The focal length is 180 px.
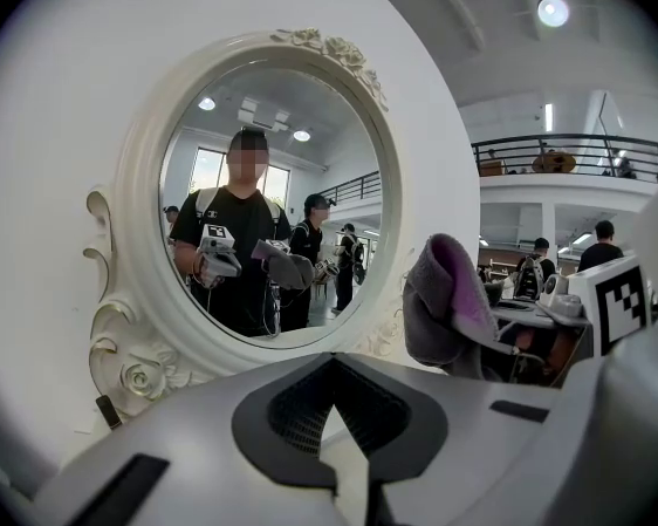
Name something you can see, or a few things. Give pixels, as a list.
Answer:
- mirror (300,206)
- cloth (446,307)

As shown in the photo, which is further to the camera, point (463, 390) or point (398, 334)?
point (398, 334)

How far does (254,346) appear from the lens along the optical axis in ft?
0.81

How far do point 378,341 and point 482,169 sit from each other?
166.43 inches

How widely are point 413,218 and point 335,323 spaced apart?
1.098 ft

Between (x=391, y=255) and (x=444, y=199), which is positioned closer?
(x=391, y=255)

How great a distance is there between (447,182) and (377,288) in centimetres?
59.6

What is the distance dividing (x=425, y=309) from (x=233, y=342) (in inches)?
9.61

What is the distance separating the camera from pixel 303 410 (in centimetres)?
7.3

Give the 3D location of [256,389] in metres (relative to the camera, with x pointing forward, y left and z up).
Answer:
(0.063, 0.031, -0.054)

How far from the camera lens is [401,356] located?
1.497ft

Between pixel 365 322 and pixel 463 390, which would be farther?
pixel 365 322

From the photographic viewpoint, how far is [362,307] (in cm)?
38.1

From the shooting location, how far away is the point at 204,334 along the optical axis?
0.18 meters

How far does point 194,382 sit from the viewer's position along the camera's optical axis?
0.597 ft

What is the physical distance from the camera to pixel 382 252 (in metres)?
0.42

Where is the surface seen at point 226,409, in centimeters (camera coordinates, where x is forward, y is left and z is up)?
(4.8, 3.8, -5.3)

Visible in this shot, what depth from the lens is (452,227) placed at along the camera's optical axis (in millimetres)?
676
